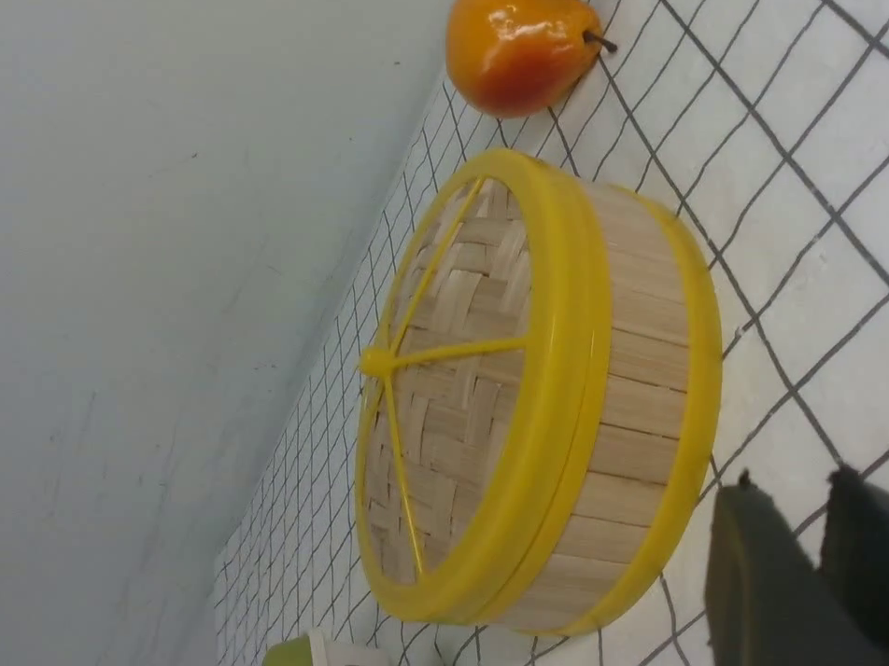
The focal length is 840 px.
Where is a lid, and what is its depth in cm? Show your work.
Position in the image: (454, 367)
Edges: (387, 609), (567, 176)
Size in pixels = sqrt((567 - 387)^2 + (609 - 176)^2) = 469 px
Actual size ≈ 21.3 cm
Distance from the camera = focal length * actual size / size in pixels = 840 * 21.3 / 469 = 38.1 cm
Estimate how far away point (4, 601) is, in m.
1.049
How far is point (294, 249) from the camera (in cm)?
88.5
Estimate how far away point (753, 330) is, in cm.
32.0
